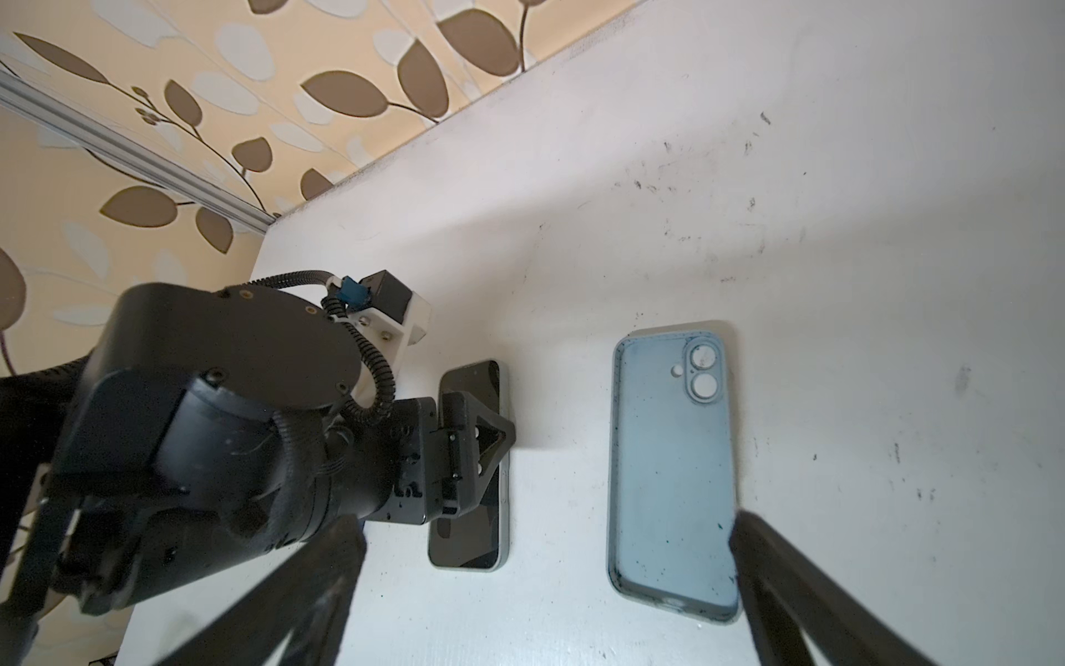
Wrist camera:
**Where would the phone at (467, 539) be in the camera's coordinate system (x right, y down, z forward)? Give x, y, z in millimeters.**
(-56, 153, 286)

